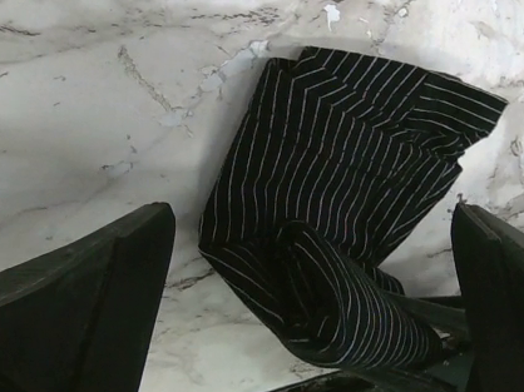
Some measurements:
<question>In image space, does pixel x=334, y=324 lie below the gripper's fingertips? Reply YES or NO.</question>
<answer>YES</answer>
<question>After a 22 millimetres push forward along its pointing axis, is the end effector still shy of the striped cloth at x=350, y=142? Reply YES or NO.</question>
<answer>YES</answer>
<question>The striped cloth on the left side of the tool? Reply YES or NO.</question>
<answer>NO</answer>
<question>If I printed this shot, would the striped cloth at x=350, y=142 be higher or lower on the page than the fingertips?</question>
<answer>higher</answer>
